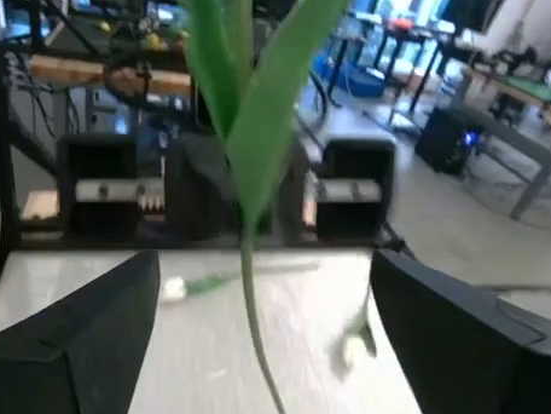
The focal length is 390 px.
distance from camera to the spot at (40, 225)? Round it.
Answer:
2 ft.
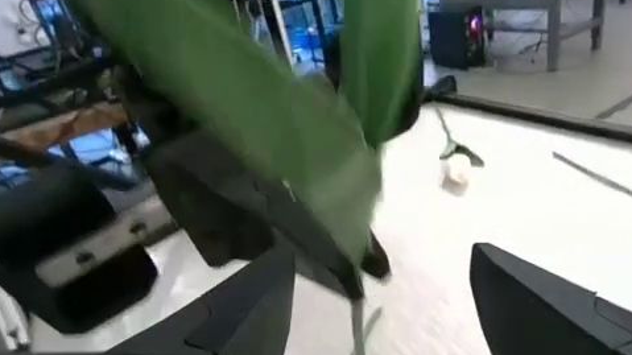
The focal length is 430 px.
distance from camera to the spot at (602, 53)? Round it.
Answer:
10 ft.
